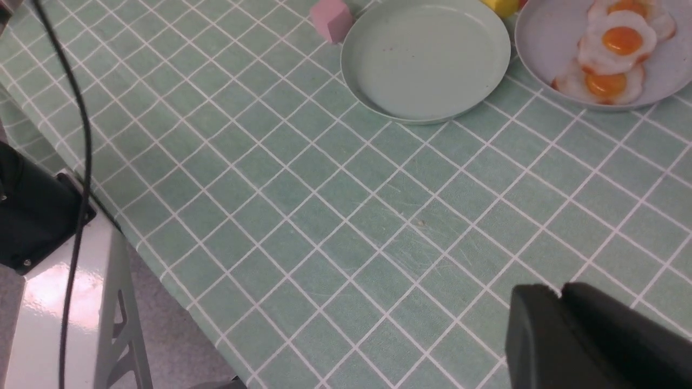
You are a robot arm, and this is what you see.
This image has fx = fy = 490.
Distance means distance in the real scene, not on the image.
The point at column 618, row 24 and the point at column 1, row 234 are 65.9 cm apart.
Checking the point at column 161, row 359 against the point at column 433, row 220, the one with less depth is the point at column 433, row 220.
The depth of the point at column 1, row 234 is 46.8 cm.
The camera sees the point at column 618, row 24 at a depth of 52.7 cm.
